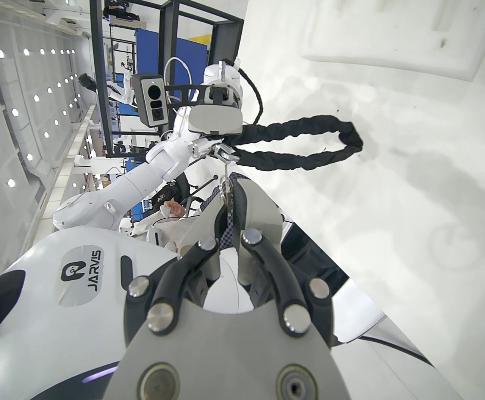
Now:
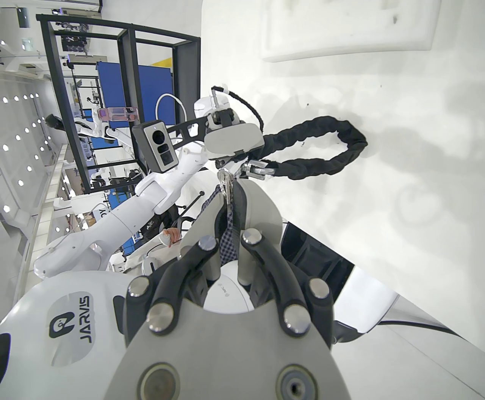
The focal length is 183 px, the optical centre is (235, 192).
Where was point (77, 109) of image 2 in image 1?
[109, 72]
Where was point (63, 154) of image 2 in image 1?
[90, 114]
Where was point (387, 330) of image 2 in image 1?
[367, 346]
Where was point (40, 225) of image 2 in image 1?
[59, 178]
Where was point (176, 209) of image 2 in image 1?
[188, 187]
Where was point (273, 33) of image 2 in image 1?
[317, 32]
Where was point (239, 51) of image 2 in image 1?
[280, 43]
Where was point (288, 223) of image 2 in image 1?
[293, 223]
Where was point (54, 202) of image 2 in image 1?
[75, 158]
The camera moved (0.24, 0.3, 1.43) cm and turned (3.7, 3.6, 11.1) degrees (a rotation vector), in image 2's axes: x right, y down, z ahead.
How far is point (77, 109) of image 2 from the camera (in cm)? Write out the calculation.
Match in image 1: (109, 72)
Lens distortion: too large to triangulate
Depth ≈ 366.4 cm
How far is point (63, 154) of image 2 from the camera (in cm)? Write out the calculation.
Match in image 1: (90, 114)
Lens distortion: too large to triangulate
Depth ≈ 497.4 cm
